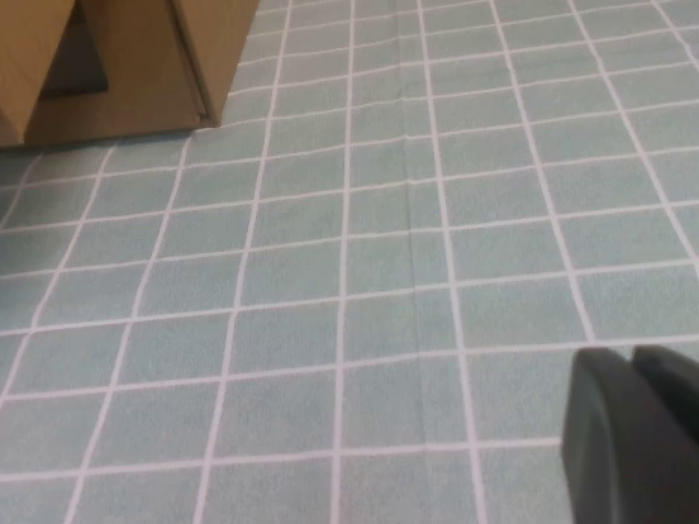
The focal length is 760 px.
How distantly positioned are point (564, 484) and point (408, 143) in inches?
8.46

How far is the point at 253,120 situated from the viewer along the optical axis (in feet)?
1.501

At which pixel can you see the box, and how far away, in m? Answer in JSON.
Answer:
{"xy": [125, 36], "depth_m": 0.416}

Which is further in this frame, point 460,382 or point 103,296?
point 103,296

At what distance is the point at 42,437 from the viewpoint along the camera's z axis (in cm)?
30.0

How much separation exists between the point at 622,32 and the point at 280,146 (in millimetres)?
215

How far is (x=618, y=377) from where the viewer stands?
96 millimetres

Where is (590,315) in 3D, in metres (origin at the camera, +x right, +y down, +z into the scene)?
(0.093, 0.021, 0.300)

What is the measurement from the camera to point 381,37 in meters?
0.512

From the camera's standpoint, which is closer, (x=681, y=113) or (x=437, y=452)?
(x=437, y=452)

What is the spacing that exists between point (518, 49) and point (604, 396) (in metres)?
0.411

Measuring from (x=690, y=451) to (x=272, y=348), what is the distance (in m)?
0.253

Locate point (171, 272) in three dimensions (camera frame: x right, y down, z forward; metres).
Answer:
(-0.085, 0.005, 0.363)

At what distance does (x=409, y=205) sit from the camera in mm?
371

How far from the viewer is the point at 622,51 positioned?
446mm

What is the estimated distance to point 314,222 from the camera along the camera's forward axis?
37.4cm

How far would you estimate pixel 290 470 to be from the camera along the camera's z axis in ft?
0.884

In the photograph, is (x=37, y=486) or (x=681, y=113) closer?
(x=37, y=486)
